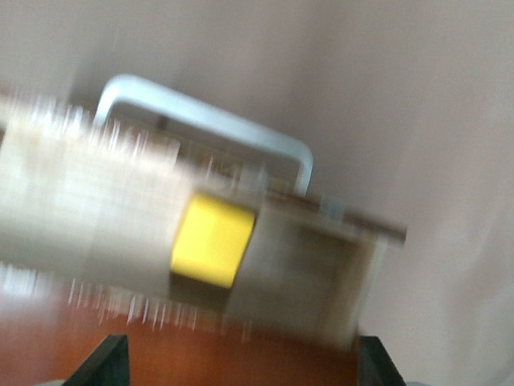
Before grasping the handle at <207, 117>, should you move the gripper right? Return a boolean.
=> false
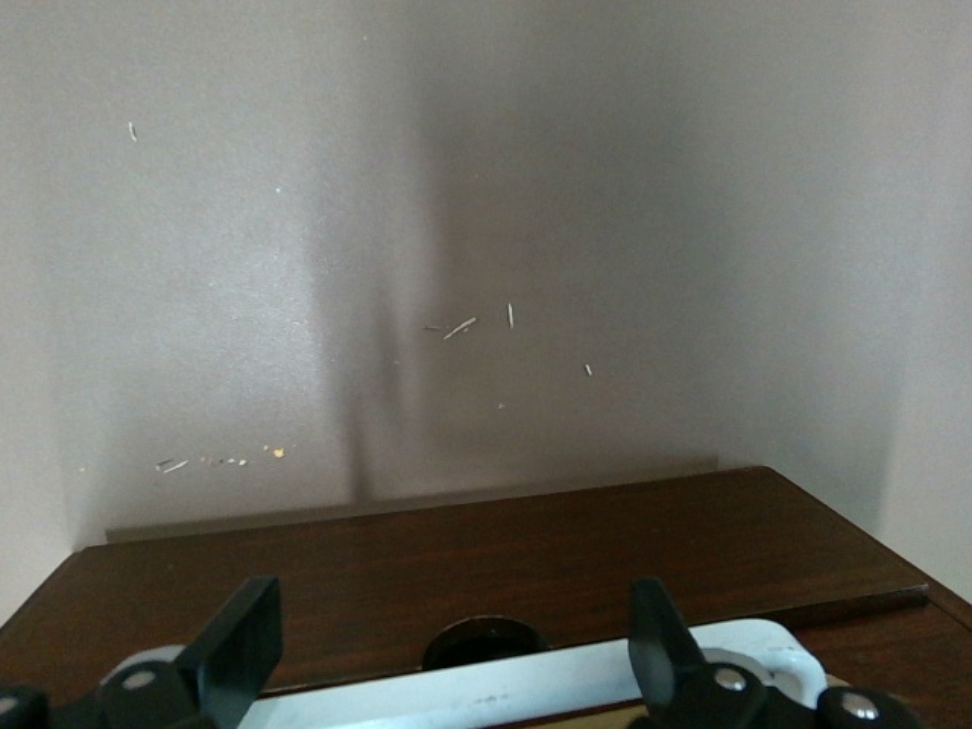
Before grasping the handle at <501, 691>, should you move the gripper right? Return a boolean.
=> true
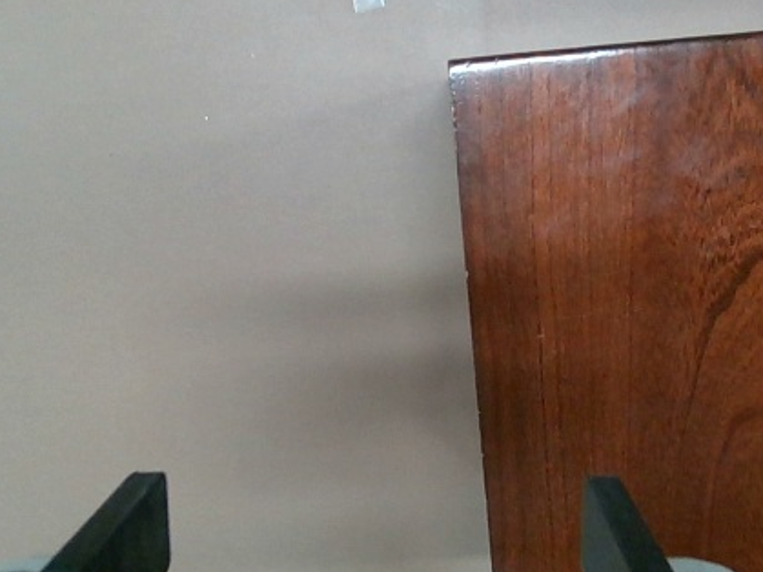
Before grasping the box at <707, 326>, should you move the gripper right? Return a boolean.
=> true
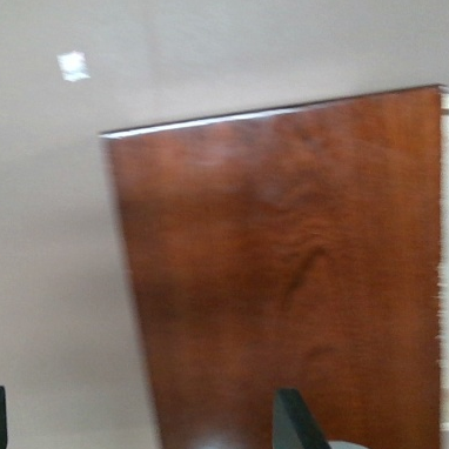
Before grasping the box at <282, 280>, should you move the gripper right? Return a boolean.
=> true
